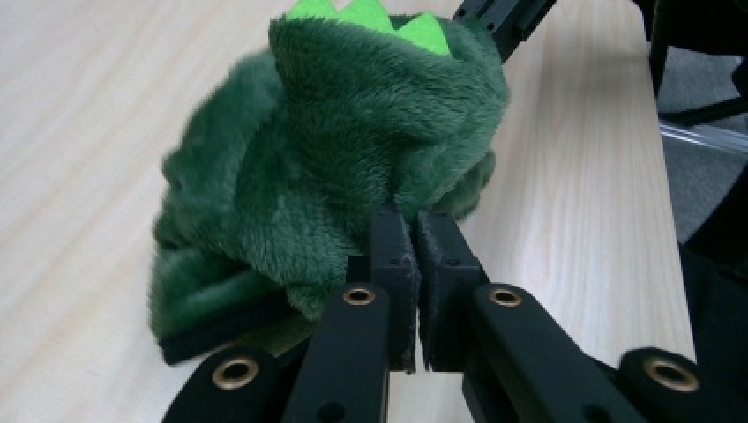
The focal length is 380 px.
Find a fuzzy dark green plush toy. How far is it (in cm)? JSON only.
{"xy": [344, 127], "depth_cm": 11.8}
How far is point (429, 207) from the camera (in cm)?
11.5
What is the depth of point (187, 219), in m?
0.133
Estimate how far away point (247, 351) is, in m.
0.061
